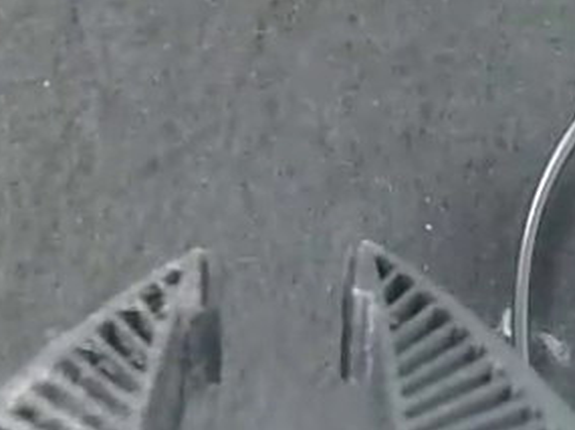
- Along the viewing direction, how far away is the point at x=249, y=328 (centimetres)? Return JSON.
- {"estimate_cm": 18.0}
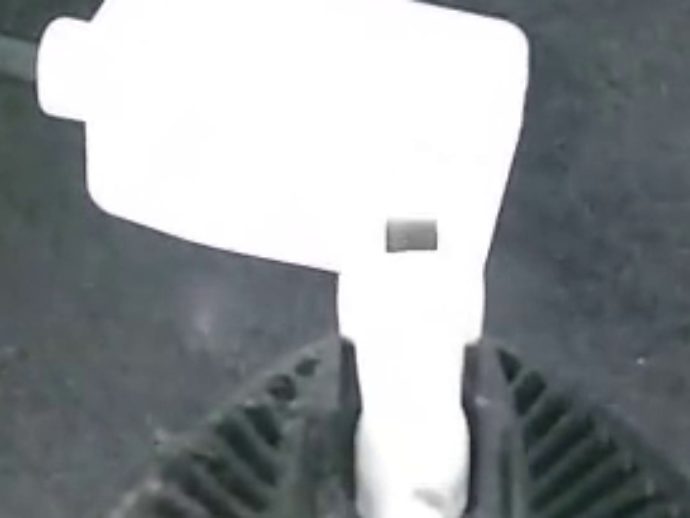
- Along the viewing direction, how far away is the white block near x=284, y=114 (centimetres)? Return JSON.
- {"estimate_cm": 13.2}
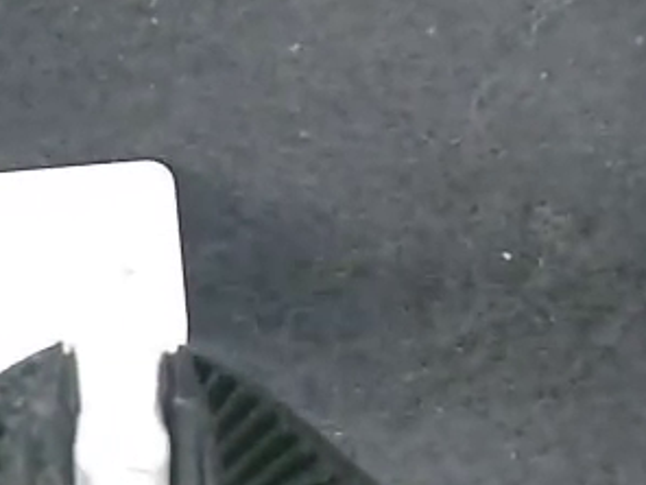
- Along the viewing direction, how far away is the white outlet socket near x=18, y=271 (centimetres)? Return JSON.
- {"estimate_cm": 13.5}
